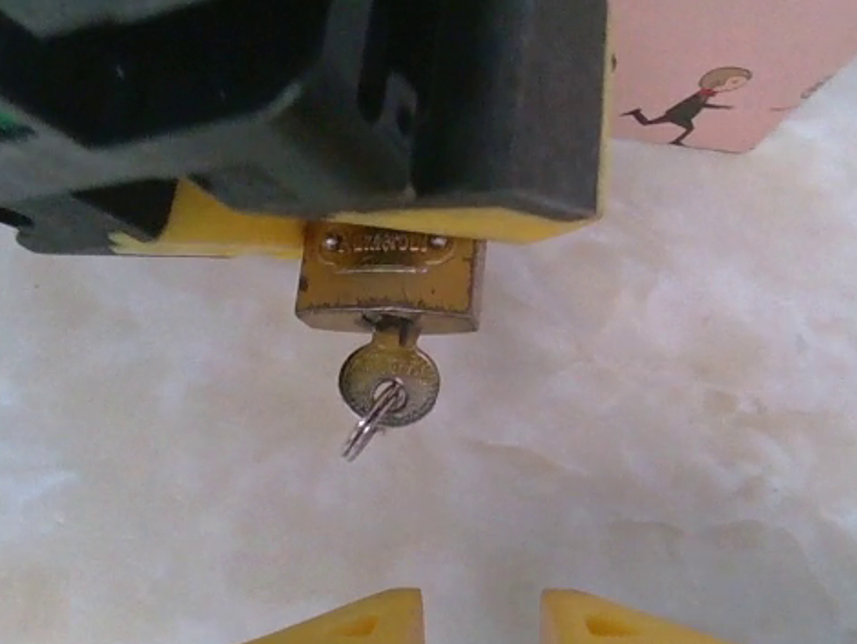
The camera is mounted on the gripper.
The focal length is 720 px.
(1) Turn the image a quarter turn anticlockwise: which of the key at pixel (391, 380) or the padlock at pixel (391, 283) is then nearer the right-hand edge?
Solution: The key.
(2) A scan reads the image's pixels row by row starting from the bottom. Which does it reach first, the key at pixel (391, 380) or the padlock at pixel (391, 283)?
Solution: The key.
